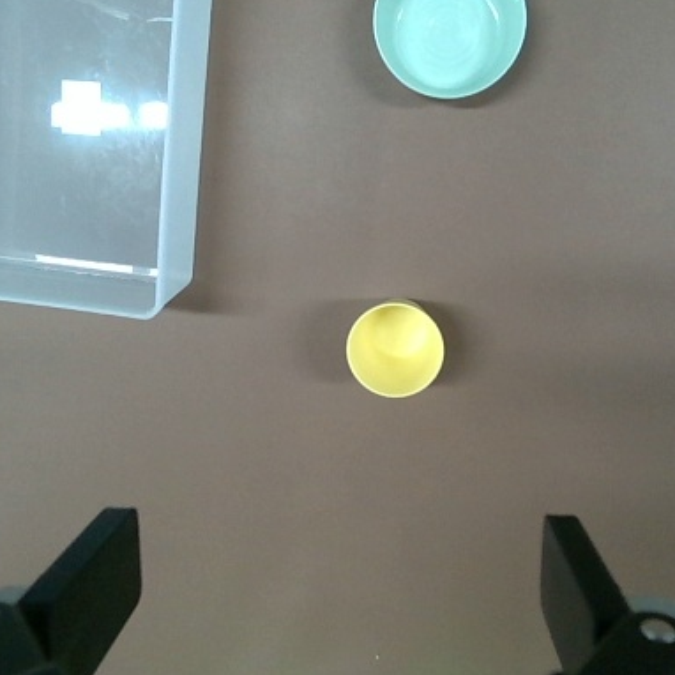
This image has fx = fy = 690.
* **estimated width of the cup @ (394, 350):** 3.4 inches
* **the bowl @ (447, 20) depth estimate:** 22.6 inches
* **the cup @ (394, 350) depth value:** 24.1 inches
